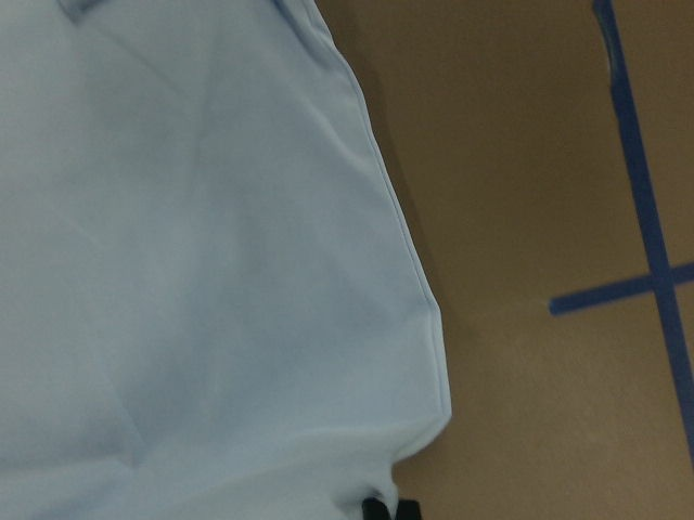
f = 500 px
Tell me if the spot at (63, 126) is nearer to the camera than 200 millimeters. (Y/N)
N
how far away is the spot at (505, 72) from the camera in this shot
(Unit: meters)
0.255 meters
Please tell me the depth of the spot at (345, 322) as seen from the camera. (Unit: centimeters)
26.6 centimeters
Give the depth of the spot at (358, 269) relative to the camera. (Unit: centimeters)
26.9 centimeters
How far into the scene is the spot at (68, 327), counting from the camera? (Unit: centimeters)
29.5 centimeters
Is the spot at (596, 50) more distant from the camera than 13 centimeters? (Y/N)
Y
